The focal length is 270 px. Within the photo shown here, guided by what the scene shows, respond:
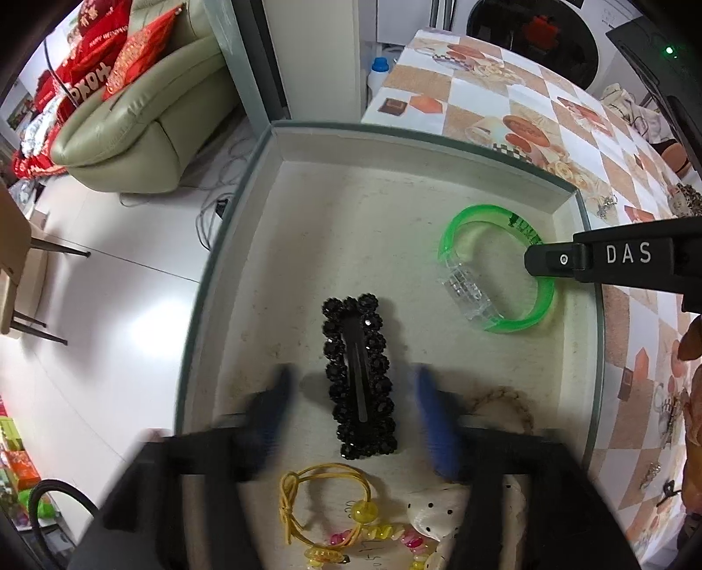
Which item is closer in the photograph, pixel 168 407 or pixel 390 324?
pixel 390 324

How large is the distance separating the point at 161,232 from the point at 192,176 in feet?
0.84

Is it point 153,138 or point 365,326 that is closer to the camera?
point 365,326

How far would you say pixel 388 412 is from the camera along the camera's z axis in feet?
0.39

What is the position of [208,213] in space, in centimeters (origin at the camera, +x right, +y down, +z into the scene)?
(-50.6, -30.1, 80.9)

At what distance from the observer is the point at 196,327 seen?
10.9 centimetres

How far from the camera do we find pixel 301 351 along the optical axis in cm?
13.3

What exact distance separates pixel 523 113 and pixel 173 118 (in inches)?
30.74

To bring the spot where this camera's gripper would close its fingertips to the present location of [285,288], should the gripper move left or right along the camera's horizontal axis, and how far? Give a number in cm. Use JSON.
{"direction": "left", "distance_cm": 3.7}

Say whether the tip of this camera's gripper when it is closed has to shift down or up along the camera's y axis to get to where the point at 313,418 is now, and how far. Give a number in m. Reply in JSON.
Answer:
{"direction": "down", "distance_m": 0.024}

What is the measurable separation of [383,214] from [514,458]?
0.453 feet

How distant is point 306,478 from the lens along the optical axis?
0.11 metres

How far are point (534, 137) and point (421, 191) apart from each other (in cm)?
15.8

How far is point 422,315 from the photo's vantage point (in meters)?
0.14

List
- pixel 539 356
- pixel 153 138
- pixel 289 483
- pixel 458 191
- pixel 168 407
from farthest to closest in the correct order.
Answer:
pixel 168 407 → pixel 153 138 → pixel 458 191 → pixel 539 356 → pixel 289 483

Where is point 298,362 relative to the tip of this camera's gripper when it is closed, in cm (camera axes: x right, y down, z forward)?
(-2.8, -0.3, 0.1)

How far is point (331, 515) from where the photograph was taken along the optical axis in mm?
108

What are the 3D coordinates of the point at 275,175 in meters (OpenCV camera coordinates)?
(-0.052, -0.083, 0.160)

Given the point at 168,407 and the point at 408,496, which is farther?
the point at 168,407

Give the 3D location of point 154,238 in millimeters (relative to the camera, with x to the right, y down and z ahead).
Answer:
(-755, -232, 800)

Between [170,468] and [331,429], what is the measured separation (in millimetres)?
82

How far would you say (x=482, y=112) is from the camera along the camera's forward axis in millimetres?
188

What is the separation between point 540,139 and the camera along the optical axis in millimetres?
181

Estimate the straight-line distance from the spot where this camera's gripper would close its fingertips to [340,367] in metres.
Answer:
0.01

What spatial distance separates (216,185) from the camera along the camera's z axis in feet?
2.75

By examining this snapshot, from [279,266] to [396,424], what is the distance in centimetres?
10.4

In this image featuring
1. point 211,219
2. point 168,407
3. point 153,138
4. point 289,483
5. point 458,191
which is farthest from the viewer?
point 211,219
